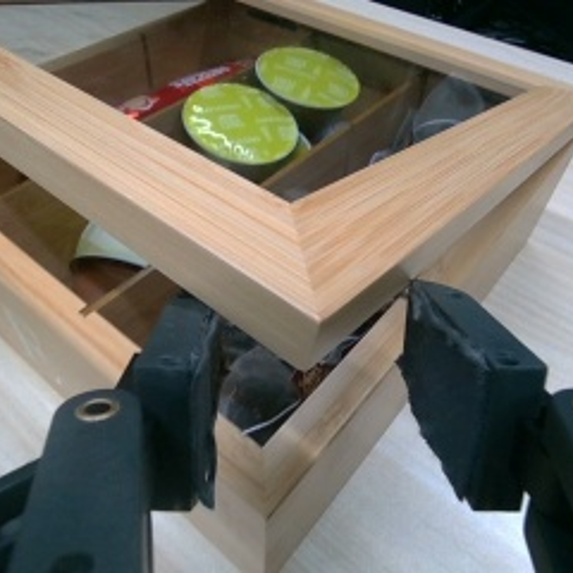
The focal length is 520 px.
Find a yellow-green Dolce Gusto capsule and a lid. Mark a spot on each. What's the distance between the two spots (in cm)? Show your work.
Yellow-green Dolce Gusto capsule: pixel (239, 125), depth ≈ 23.3 cm
Lid: pixel (299, 72), depth ≈ 25.8 cm
Difference across the image ≈ 4.4 cm
Depth difference = 25.8 - 23.3 = 2.5 cm
Distance = √(difference across the image² + depth difference²) = √(4.4² + 2.5²) = 5.1 cm
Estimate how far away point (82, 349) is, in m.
0.149
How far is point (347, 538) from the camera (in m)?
0.183
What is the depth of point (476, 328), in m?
0.079
